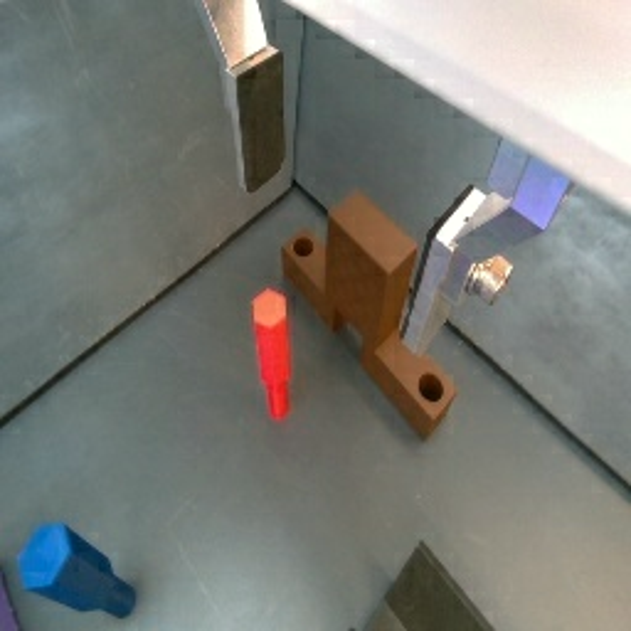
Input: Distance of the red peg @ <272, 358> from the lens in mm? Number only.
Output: 254
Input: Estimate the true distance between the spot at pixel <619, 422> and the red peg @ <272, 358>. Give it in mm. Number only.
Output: 263
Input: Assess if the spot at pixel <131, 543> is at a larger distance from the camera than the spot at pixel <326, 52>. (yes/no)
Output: No
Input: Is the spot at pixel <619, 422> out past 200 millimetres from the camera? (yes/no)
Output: Yes
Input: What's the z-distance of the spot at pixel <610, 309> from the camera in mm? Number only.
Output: 292
